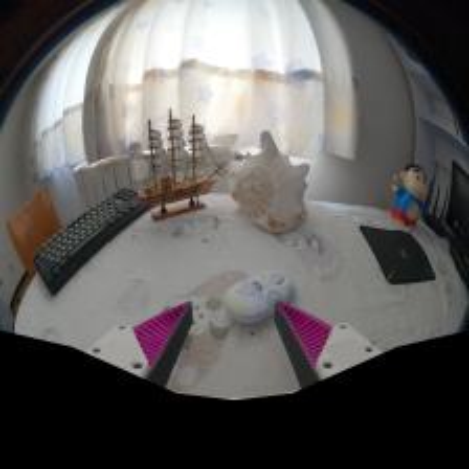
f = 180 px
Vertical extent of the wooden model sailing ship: 19.2 cm
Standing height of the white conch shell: 15.5 cm
